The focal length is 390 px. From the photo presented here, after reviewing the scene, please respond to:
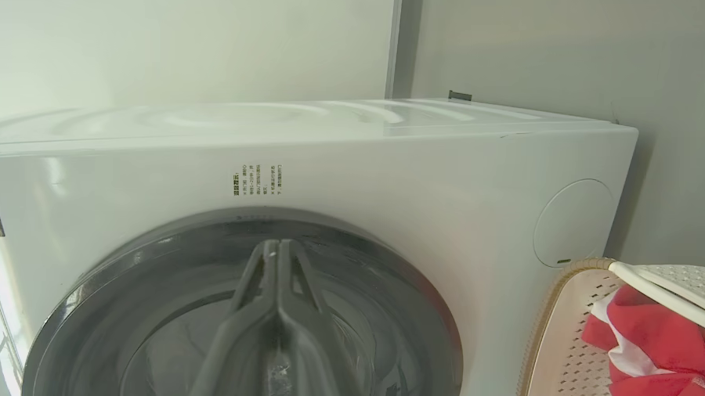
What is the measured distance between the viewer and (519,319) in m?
0.51

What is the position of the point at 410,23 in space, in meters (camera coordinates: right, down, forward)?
(0.146, -0.456, 1.102)

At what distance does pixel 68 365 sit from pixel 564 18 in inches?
30.97

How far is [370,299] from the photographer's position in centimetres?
42.4

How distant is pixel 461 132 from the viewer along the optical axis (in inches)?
17.21

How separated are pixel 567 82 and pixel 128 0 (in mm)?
908

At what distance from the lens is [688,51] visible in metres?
0.47

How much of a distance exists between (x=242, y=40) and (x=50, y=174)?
0.74 metres

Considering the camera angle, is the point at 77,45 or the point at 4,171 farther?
the point at 77,45

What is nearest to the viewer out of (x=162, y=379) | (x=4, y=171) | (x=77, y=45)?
(x=4, y=171)

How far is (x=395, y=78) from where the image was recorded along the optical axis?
113.4 cm

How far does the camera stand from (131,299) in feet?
1.15

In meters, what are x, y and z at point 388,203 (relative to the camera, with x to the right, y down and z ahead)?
(0.036, 0.007, 0.420)

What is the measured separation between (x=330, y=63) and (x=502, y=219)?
0.73 m

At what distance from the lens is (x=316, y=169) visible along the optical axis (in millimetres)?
391

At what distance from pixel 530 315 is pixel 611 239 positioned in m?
0.15

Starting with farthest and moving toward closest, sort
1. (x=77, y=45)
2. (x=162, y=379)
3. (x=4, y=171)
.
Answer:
(x=77, y=45) → (x=162, y=379) → (x=4, y=171)

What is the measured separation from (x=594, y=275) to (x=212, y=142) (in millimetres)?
391

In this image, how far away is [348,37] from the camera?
1042 mm

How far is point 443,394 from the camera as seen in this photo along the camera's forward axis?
474 mm

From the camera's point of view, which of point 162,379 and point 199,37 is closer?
point 162,379

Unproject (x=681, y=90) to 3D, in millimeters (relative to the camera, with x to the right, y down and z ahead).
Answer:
(351, -114, 472)

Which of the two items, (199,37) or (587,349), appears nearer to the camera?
(587,349)
